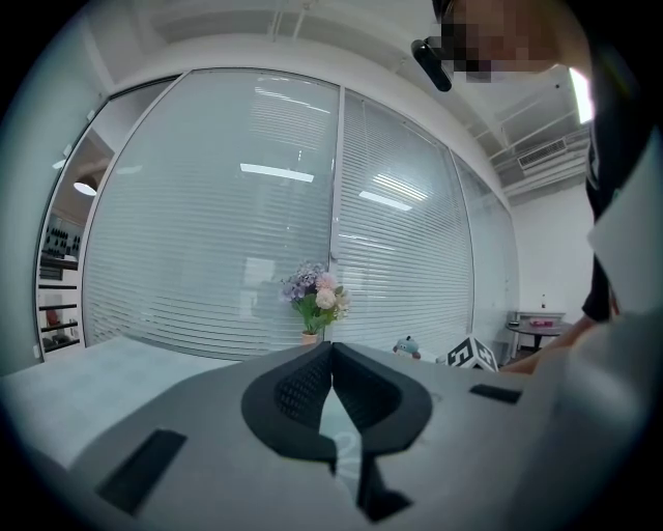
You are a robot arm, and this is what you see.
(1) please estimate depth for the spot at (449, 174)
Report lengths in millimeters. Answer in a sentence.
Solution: The spot at (449, 174) lies at roughly 966 mm from the camera.
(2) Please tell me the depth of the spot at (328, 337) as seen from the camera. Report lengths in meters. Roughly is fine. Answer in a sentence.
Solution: In camera coordinates, the spot at (328, 337) has a depth of 0.52 m.
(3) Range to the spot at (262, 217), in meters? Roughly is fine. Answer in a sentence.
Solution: Seen from the camera, the spot at (262, 217) lies at a depth of 0.49 m.
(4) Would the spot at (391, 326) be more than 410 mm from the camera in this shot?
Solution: yep
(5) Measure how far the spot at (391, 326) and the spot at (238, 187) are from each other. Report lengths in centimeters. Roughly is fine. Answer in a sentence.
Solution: A straight line from the spot at (391, 326) to the spot at (238, 187) would be 80 cm long.
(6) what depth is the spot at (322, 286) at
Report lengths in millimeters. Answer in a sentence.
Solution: Measured from the camera, the spot at (322, 286) is 369 mm away.
